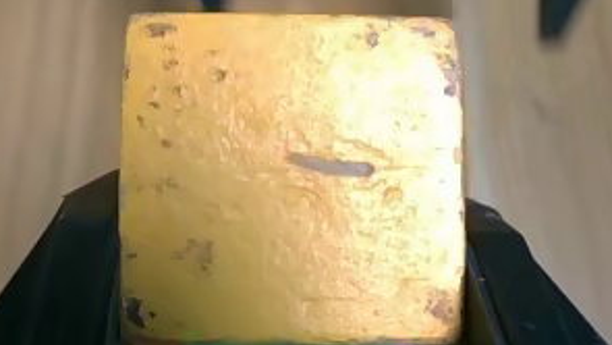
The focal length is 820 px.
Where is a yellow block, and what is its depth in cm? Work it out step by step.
Pixel: (291, 196)
Endpoints: (121, 179), (459, 179)
Span in pixels = 459 - 121 = 338 px
True span ≈ 4.2 cm
Distance = focal length * true span / span in pixels = 820 * 4.2 / 338 = 10.2 cm
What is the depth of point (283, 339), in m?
0.100
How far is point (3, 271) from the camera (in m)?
0.241
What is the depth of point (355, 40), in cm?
10.4
